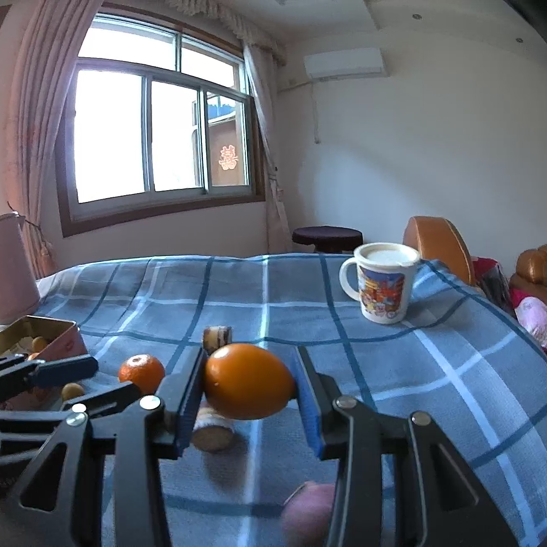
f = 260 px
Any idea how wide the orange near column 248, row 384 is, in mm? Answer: Roughly 38 millimetres.
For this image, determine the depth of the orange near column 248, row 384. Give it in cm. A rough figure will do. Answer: Close to 10 centimetres.
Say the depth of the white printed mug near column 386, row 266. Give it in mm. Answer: Approximately 292 millimetres.
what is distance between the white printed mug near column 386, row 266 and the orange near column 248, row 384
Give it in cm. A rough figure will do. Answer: Best guess: 27 centimetres.
